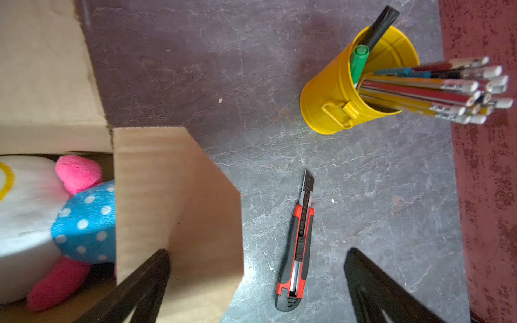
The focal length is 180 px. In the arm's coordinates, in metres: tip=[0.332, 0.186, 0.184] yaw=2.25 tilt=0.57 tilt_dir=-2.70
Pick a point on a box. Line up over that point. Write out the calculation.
Box: pixel (160, 213)
Where the gripper would land: (235, 204)
Error right in the image ≈ -0.048 m
Error up in the image ≈ 0.023 m (measured parallel to the ground, though from here the point appears below the landing spot)
Image right, in the arm's axes = (cos(yaw), sin(yaw)) = (cos(2.25), sin(2.25)) = (-0.628, 0.778)
Image up, in the arm's axes = (-sin(yaw), cos(yaw)) = (-0.778, -0.628)
Move = error right × image right + error up × image up = -0.048 × (-0.628, 0.778) + 0.023 × (-0.778, -0.628) = (0.012, -0.052) m
Target = tip + move = (0.332, 0.186) + (0.012, -0.052) = (0.344, 0.134) m
Length of the move = √(0.012² + (-0.052)²) = 0.053 m
Lined up before the move (within 0.02 m)? 0.053 ≥ 0.02, so no
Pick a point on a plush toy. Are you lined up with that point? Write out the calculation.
Plush toy: pixel (56, 224)
Where the gripper would land: (235, 204)
Error right in the image ≈ -0.159 m
Error up in the image ≈ 0.001 m
Image right, in the arm's axes = (cos(yaw), sin(yaw)) = (cos(2.25), sin(2.25)) = (-0.628, 0.778)
Image up, in the arm's axes = (-sin(yaw), cos(yaw)) = (-0.778, -0.628)
Move = error right × image right + error up × image up = -0.159 × (-0.628, 0.778) + 0.001 × (-0.778, -0.628) = (0.099, -0.124) m
Target = tip + move = (0.332, 0.186) + (0.099, -0.124) = (0.431, 0.062) m
Length of the move = √(0.099² + (-0.124)²) = 0.159 m
Lined up (within 0.02 m)? 0.159 ≥ 0.02, so no
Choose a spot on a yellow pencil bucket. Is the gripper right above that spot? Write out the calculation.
Yellow pencil bucket: pixel (334, 109)
Where the gripper would land: (235, 204)
Error right in the image ≈ 0.115 m
Error up in the image ≈ 0.114 m
Image right, in the arm's axes = (cos(yaw), sin(yaw)) = (cos(2.25), sin(2.25)) = (-0.628, 0.778)
Image up, in the arm's axes = (-sin(yaw), cos(yaw)) = (-0.778, -0.628)
Move = error right × image right + error up × image up = 0.115 × (-0.628, 0.778) + 0.114 × (-0.778, -0.628) = (-0.161, 0.018) m
Target = tip + move = (0.332, 0.186) + (-0.161, 0.018) = (0.171, 0.204) m
Length of the move = √((-0.161)² + 0.018²) = 0.162 m
Lined up (within 0.02 m)? 0.162 ≥ 0.02, so no
